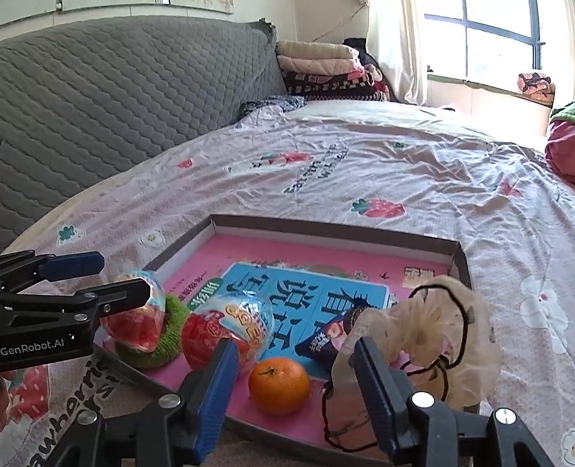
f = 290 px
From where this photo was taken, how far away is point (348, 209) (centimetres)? Approximately 40.7 centimetres
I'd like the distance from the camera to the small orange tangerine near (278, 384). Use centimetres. Approximately 15.2 centimetres
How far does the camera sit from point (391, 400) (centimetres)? Approximately 7.0 centimetres
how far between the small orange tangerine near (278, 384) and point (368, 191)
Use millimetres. Approximately 356 millimetres
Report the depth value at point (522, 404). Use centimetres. Approximately 13.0 centimetres
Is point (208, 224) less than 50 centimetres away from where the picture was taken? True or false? True
